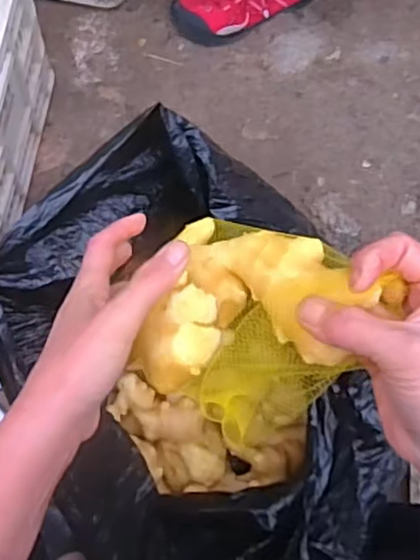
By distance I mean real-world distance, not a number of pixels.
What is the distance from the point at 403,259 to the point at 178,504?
0.409 meters

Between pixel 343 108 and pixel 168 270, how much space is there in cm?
71.2

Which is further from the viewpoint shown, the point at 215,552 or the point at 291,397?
the point at 291,397

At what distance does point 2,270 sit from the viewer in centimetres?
58.9

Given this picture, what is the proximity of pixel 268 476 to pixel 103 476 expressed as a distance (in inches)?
7.62

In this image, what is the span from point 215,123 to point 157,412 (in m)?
0.439

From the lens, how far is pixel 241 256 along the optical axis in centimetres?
41.4

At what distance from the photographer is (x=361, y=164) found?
0.977 metres

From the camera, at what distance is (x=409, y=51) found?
1033mm

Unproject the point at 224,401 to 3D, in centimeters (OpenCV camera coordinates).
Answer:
(1.4, 14.0, 80.5)

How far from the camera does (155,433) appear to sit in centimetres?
76.0

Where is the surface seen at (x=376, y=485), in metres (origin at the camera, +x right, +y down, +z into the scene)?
(0.147, 0.181, 0.645)

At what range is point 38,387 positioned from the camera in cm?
35.6

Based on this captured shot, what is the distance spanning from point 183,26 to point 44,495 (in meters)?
0.811

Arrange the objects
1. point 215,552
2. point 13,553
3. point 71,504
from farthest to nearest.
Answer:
point 215,552
point 71,504
point 13,553

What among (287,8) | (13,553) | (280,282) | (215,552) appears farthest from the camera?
(287,8)

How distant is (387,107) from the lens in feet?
3.306

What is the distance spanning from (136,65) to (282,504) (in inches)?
25.64

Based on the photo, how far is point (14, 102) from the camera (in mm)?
769

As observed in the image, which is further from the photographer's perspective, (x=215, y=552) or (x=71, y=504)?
(x=215, y=552)

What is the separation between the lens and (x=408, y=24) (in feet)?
3.431

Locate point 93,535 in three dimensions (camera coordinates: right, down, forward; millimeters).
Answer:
(-107, 226, 613)
